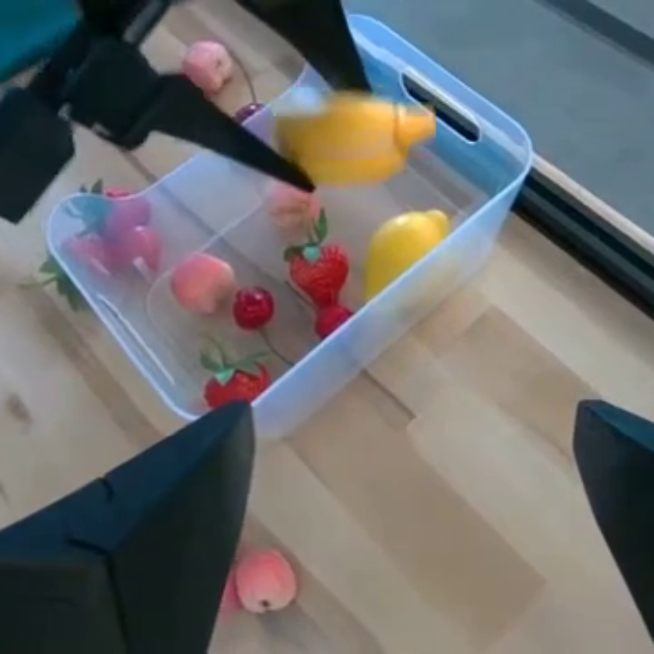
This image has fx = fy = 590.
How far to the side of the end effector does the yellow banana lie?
2.2 centimeters left, approximately.
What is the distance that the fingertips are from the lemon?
19.3 centimeters.
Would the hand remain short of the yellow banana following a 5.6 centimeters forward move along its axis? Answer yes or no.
Yes
